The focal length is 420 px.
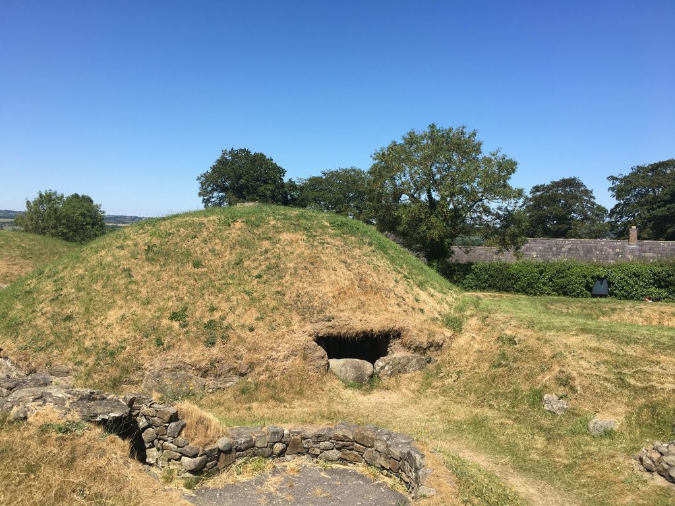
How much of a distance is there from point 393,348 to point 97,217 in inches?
2757

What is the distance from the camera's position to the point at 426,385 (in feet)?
57.6

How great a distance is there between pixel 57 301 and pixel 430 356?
16698 mm

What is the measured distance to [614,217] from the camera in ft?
224

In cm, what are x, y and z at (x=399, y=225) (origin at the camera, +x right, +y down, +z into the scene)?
(480, -211, 3250)

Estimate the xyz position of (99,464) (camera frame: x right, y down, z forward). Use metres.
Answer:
(-4.81, 4.28, 8.52)

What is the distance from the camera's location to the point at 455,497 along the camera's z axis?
9133 mm

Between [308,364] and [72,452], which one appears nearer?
[72,452]

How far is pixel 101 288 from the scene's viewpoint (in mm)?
18875

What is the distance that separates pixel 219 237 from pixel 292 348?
7.88m

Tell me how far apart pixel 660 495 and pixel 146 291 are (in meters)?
18.7

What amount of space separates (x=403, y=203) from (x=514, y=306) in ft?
39.5

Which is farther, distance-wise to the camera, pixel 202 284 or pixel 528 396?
pixel 202 284

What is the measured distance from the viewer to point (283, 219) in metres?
24.1

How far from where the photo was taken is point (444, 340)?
19391 millimetres

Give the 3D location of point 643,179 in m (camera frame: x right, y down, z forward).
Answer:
(46.58, -11.21, 64.31)

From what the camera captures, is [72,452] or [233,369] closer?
[72,452]

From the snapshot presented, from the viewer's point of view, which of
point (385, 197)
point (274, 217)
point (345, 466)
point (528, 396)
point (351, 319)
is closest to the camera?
point (345, 466)

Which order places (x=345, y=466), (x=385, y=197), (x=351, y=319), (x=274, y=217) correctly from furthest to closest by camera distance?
(x=385, y=197)
(x=274, y=217)
(x=351, y=319)
(x=345, y=466)

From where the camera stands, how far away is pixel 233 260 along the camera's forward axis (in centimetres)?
2061

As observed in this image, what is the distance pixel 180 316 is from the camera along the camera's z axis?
58.0ft

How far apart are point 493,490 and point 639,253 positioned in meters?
33.3

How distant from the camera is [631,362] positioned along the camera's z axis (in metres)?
15.5
